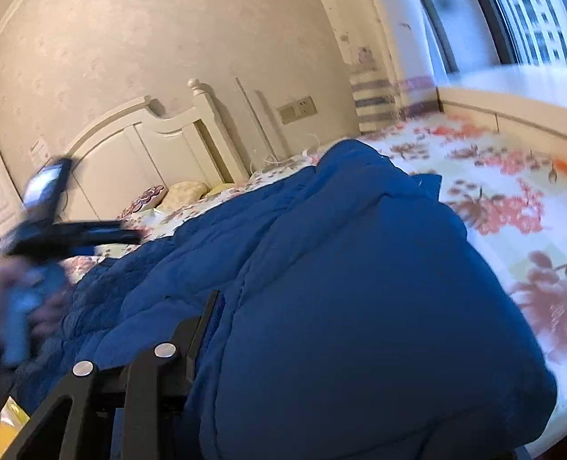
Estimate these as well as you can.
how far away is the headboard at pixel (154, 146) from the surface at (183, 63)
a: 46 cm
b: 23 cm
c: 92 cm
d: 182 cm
a
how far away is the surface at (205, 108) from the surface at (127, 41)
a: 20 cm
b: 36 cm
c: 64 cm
c
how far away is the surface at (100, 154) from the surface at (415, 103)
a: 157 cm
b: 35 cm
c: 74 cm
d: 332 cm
a
